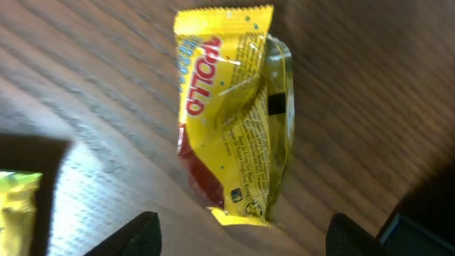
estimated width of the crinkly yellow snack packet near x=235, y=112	0.052 metres
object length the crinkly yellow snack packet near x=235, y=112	0.095 metres
